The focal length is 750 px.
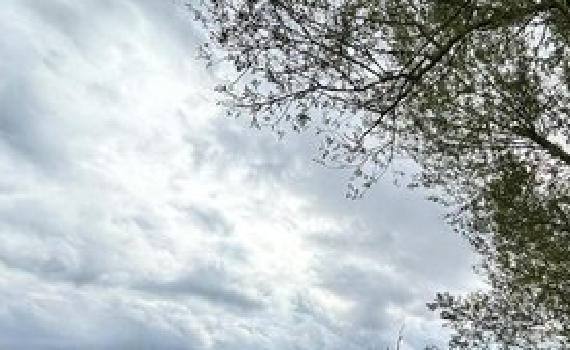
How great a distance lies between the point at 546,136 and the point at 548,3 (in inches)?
132

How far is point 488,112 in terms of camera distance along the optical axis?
786 centimetres

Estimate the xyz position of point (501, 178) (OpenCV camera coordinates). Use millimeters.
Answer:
(2354, 32, 8001)

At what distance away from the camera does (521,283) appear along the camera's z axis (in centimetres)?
818

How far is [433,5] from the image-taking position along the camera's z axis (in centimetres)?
578

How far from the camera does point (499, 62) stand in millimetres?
7728

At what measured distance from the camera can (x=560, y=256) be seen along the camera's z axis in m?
7.73

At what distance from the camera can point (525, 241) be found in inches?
312

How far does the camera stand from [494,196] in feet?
26.3

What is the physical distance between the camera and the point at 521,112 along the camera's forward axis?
7.68 meters

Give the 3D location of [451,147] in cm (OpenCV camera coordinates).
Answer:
(185, -30, 822)

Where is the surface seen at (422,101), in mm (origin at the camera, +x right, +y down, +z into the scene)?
(1429, -744, 7718)

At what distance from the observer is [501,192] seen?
7.96m
